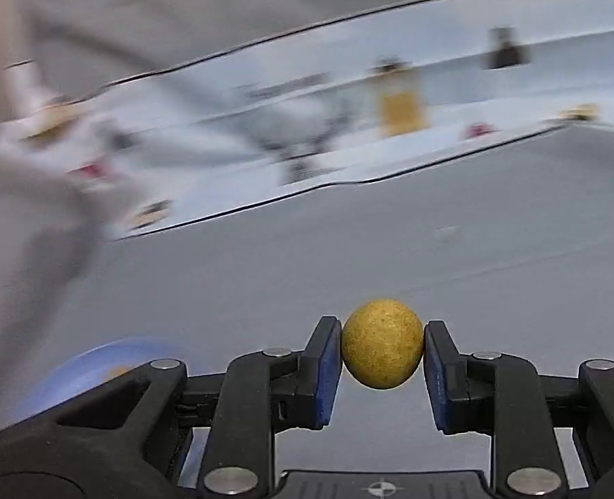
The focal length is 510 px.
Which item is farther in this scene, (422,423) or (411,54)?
(411,54)

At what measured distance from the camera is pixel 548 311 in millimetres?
402

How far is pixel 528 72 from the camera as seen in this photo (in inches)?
25.68

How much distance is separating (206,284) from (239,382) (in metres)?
0.49

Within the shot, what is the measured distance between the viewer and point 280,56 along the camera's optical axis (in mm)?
702

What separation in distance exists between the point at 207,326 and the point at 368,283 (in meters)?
0.17

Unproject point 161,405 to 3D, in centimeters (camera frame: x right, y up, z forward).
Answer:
(-2.5, -2.7, 8.3)

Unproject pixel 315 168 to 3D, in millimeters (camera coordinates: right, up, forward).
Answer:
(12, 114, 720)

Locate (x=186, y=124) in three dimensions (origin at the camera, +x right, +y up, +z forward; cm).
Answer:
(-18.7, 18.7, 75.7)

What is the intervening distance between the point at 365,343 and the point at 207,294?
1.453 feet

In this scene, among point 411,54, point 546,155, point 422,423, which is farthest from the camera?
point 411,54

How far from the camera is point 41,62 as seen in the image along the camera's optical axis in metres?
0.75

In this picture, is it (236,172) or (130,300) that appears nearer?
(130,300)

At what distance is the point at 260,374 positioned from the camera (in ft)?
0.31

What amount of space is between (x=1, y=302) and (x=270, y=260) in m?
0.31

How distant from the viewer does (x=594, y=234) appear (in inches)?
17.89

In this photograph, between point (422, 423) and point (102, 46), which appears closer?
point (422, 423)

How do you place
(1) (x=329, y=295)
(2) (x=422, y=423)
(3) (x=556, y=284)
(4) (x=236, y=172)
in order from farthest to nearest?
(4) (x=236, y=172), (1) (x=329, y=295), (3) (x=556, y=284), (2) (x=422, y=423)

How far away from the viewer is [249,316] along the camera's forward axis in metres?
0.51

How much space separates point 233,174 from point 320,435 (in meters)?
0.48

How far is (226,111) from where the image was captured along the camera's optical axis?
29.28 inches

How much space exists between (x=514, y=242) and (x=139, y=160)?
1.869ft

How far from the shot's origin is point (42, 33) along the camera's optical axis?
28.72 inches
